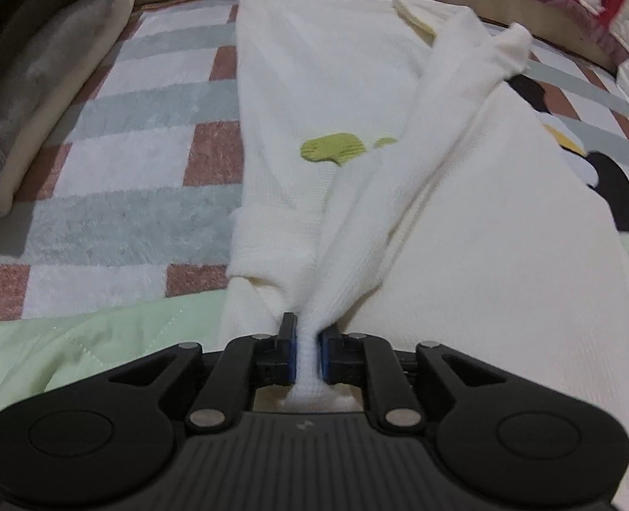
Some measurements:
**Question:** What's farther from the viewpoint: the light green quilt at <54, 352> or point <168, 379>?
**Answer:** The light green quilt at <54, 352>

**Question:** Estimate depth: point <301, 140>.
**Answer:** 24.7 centimetres

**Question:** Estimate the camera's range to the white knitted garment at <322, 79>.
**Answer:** 28.5 centimetres

